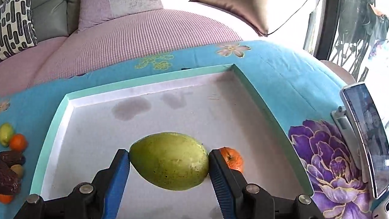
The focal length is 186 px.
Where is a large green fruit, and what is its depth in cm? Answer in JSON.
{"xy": [169, 161], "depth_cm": 10.4}
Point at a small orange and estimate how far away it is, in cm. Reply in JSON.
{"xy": [232, 158], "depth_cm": 16.6}
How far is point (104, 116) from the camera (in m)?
0.276
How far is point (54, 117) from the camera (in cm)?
24.8
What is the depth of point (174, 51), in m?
0.402
